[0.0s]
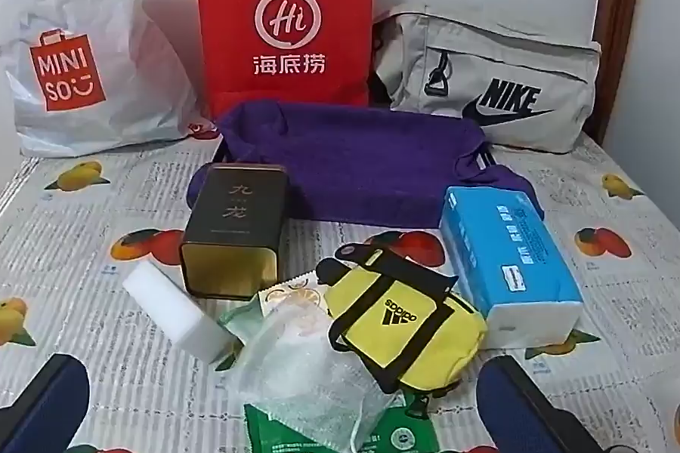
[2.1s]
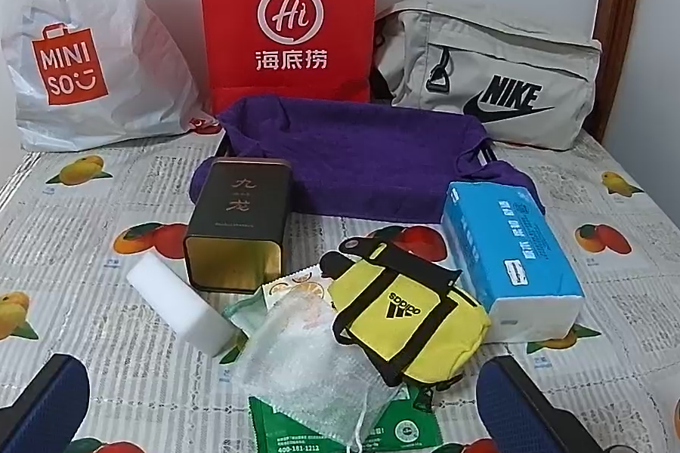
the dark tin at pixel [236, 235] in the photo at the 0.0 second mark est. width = 78 millimeters.
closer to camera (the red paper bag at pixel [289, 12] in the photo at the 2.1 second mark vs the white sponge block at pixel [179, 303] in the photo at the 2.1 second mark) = The white sponge block.
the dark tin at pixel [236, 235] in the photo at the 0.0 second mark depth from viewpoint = 362 millimeters.
